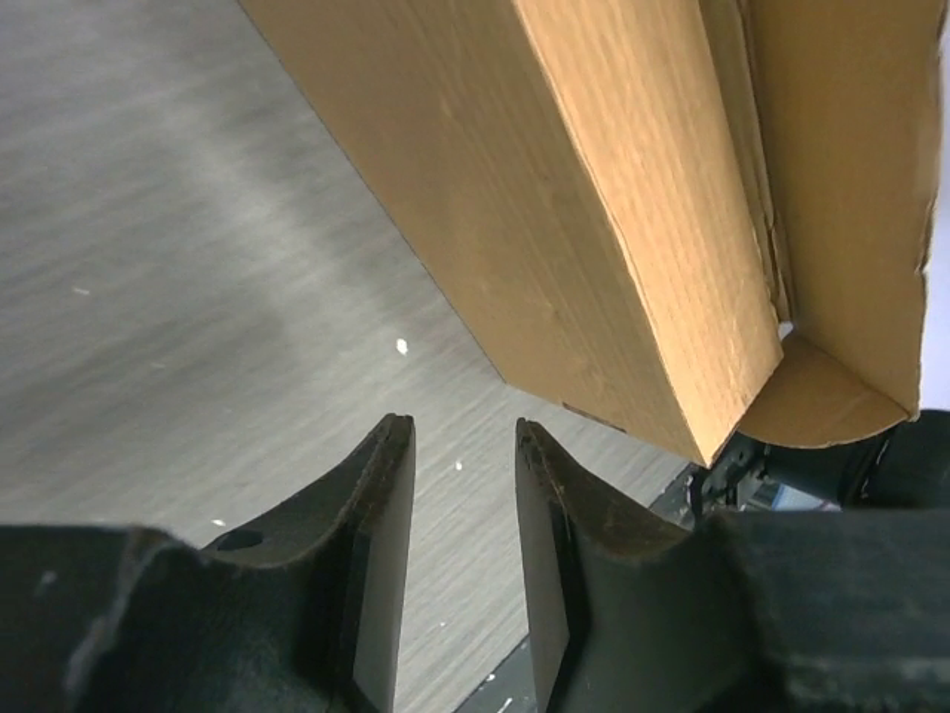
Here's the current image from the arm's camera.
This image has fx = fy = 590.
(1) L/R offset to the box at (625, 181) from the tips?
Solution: Around 34 mm to the right.
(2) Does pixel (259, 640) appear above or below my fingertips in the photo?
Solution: Pixel (259, 640) appears below the fingertips in the photo.
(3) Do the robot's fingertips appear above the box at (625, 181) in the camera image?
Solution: No.
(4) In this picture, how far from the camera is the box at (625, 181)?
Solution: Approximately 118 mm.
